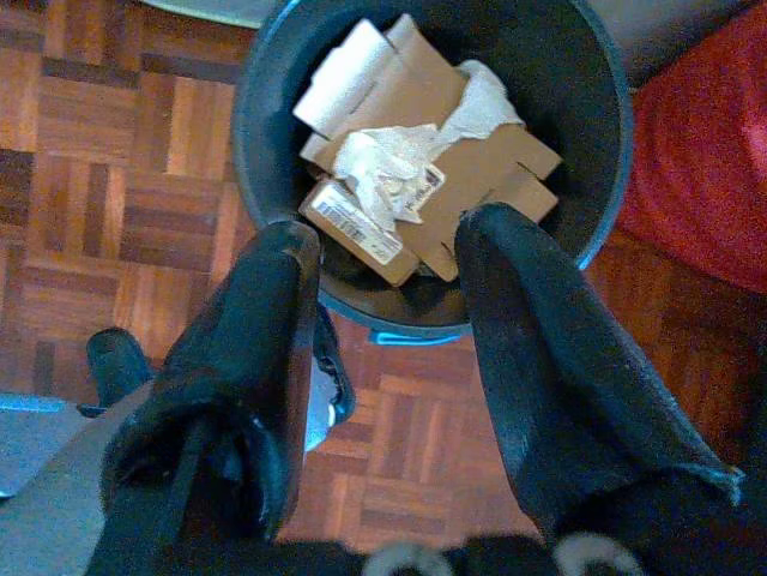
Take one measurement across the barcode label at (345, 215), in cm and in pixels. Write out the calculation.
Real span ≈ 10.3 cm
Edge pixels: (319, 193), (394, 256)
Apparent span = √((394 - 319)² + (256 - 193)²) = 98 px
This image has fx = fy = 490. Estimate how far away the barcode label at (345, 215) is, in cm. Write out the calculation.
Distance from the camera = focal length · real span / apparent span = 490 · 10.3 / 98 = 51.5 cm
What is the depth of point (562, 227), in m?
0.446
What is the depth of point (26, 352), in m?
0.676
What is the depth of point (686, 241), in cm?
57.1
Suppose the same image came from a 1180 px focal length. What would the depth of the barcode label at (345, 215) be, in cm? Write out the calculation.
Distance from the camera = focal length · real span / apparent span = 1180 · 10.3 / 98 = 124.0 cm
